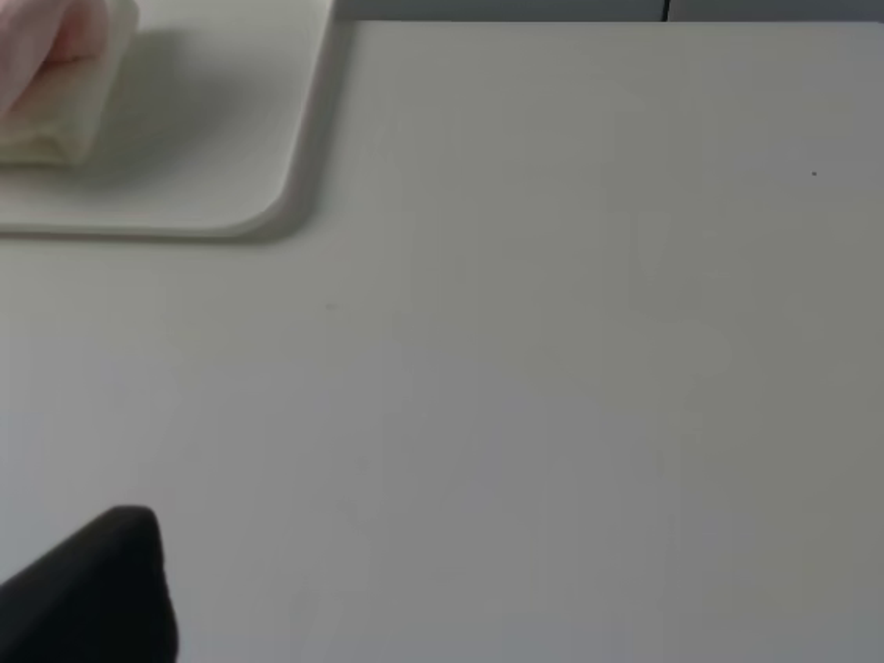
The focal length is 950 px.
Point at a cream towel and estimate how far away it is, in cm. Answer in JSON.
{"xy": [55, 105], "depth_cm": 51.5}
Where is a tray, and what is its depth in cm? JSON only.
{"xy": [206, 116], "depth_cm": 55.6}
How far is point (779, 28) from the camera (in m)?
0.630
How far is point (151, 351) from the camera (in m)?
0.449
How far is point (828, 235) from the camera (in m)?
0.514
